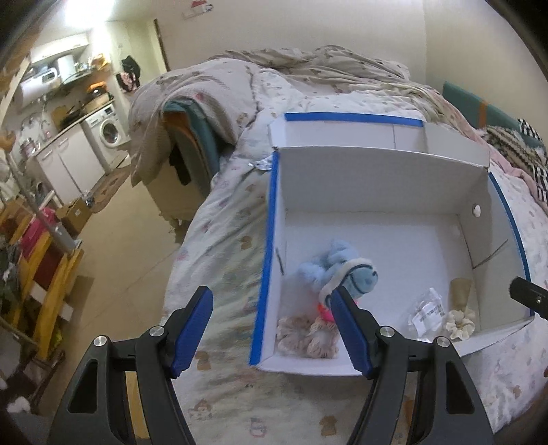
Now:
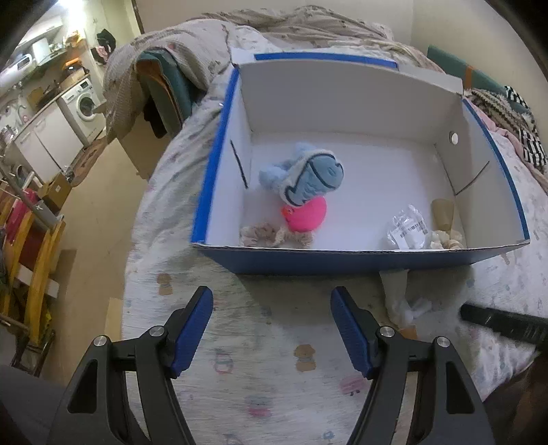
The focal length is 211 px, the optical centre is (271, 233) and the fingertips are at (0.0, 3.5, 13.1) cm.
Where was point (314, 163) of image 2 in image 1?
[354, 275]
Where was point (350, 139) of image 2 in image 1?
[380, 219]
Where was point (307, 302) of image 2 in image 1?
[334, 383]
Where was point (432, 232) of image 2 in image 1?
[449, 312]
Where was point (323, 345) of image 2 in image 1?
[344, 416]
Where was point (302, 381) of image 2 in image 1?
[324, 442]
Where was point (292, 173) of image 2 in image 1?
[332, 281]
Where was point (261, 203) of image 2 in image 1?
[297, 294]
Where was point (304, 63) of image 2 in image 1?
[339, 149]
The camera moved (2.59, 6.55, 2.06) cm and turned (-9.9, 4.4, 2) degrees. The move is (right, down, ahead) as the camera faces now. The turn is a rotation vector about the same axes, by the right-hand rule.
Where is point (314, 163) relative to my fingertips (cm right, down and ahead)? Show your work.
Same point in image 1: (354, 275)
Lens distortion: too large to triangulate
Depth ≈ 17.6 cm
Right of the camera ≈ 3.8 cm
Down from the camera ≈ -6.1 cm
From the fingertips = (right, down, depth) - fingertips = (3.8, -6.1, 17.6) - (0.0, 3.5, 13.1) = (3.8, -9.6, 4.5) cm
Between the fingers? no
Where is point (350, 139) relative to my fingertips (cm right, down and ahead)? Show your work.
Same point in image 1: (380, 219)
Lens distortion: too large to triangulate
Depth ≈ 28.8 cm
Right of the camera ≈ 12.2 cm
Down from the camera ≈ -14.4 cm
From the fingertips = (right, down, depth) - fingertips = (12.2, -14.4, 28.8) - (0.0, 3.5, 13.1) = (12.2, -17.9, 15.7) cm
Between the fingers? no
